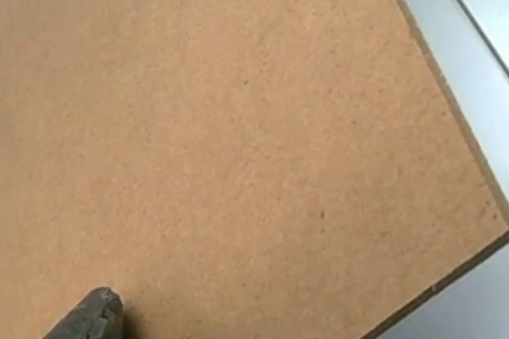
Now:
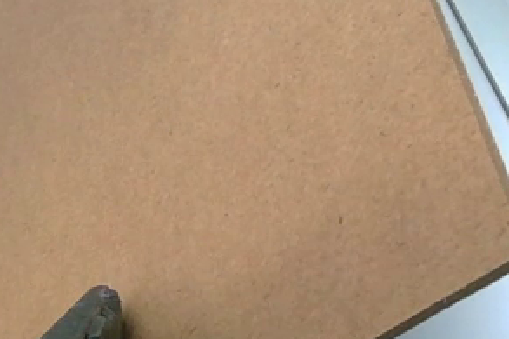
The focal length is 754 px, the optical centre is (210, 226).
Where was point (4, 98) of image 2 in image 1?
out of view
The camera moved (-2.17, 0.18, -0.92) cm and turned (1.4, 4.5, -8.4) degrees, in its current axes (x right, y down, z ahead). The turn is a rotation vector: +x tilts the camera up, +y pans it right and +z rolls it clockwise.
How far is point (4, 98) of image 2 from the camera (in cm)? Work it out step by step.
Same point in image 1: out of view, so can't triangulate
Estimated depth ≈ 21.5 cm
